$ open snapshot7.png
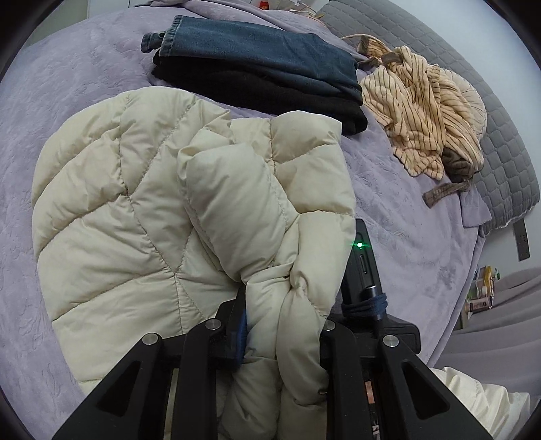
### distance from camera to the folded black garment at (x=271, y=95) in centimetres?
30.5 centimetres

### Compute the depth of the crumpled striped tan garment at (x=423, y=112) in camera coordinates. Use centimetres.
40.4 centimetres

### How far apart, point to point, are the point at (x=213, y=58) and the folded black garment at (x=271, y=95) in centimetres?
12.1 centimetres

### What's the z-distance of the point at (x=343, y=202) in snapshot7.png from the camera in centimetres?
10.5 centimetres

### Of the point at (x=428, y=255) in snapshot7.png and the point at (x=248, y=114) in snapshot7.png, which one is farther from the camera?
The point at (x=428, y=255) in snapshot7.png

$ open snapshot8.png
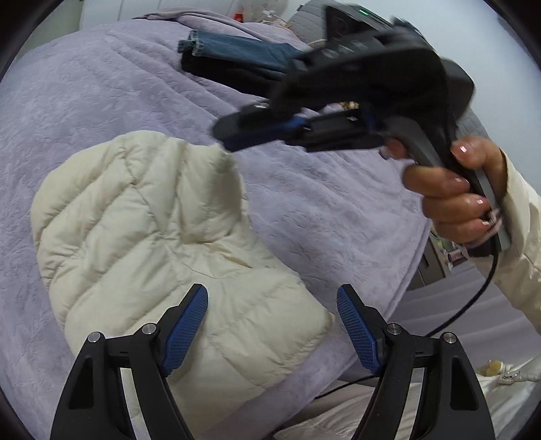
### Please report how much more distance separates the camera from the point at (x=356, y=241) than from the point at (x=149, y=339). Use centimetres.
31.0 centimetres

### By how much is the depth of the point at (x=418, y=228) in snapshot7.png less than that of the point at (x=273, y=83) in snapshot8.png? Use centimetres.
10.7 centimetres

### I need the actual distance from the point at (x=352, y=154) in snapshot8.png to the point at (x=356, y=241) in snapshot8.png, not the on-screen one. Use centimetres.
31.0 centimetres

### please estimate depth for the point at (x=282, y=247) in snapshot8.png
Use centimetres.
28.0 centimetres

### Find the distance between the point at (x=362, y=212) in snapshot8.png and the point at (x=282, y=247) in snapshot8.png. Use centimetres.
25.7 centimetres

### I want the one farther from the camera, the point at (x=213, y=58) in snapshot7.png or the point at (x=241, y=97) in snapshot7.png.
The point at (x=241, y=97) in snapshot7.png

